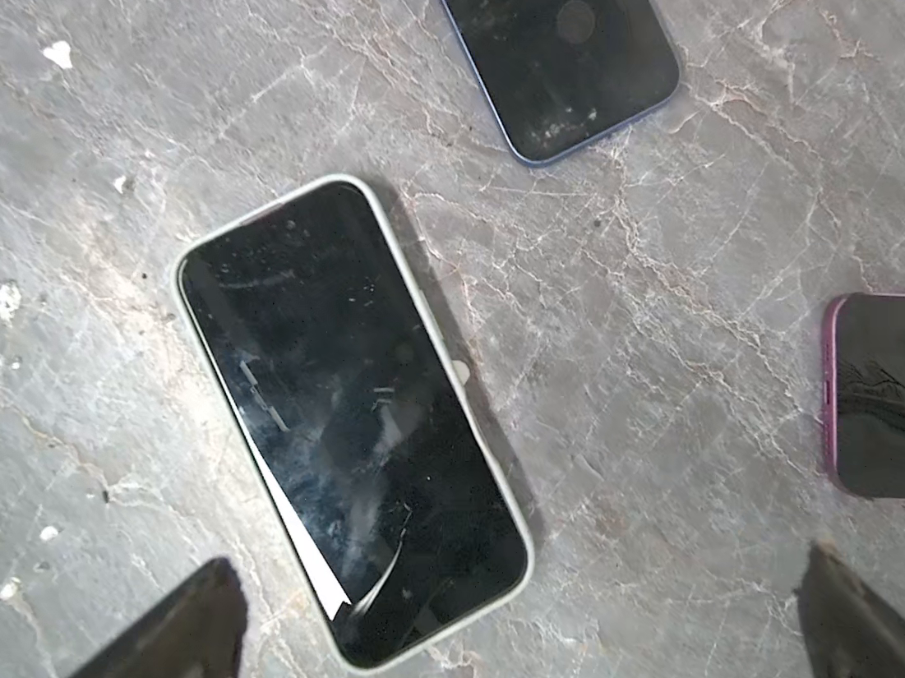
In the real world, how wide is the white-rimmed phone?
73 mm
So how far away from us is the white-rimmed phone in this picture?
192 mm
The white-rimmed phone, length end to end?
150 mm
